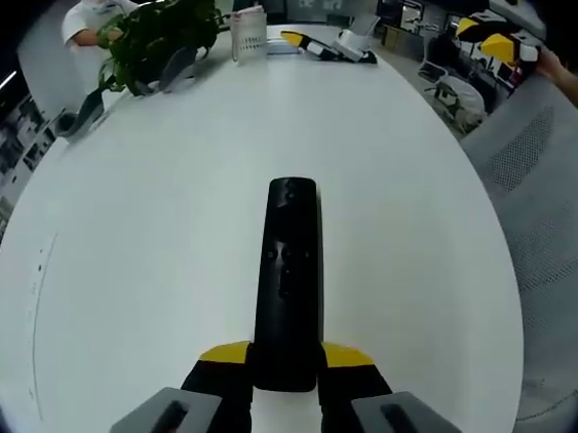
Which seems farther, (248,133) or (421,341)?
(248,133)

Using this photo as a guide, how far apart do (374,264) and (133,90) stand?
0.558 m

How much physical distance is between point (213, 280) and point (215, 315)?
25mm

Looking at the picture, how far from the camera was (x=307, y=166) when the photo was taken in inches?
7.81

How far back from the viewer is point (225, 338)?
0.119 meters

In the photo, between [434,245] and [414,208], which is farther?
[414,208]

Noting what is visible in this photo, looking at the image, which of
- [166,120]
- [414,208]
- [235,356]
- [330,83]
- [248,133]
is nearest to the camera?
[235,356]

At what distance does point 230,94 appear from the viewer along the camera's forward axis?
0.299 m

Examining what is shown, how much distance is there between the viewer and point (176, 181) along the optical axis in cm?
19.7

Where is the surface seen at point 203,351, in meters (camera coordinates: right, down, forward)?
(-0.056, 0.087, 0.114)

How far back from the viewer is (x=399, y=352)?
109 millimetres

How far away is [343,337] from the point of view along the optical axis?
11.8cm

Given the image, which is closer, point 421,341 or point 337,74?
point 421,341

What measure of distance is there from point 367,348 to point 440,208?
146mm

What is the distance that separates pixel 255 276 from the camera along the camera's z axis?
143mm

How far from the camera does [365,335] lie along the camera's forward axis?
0.387 ft

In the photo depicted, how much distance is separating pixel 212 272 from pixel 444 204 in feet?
0.710

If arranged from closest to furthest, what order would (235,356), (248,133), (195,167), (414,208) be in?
1. (235,356)
2. (414,208)
3. (195,167)
4. (248,133)

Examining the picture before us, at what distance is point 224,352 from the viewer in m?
0.080

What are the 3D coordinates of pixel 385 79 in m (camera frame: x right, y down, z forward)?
(0.195, -0.286, 0.349)

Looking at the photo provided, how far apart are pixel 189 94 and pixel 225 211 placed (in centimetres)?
29.7

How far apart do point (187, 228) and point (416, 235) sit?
0.620 feet

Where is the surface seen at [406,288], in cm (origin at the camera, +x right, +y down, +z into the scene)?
(8.4, 5.0, 13.3)
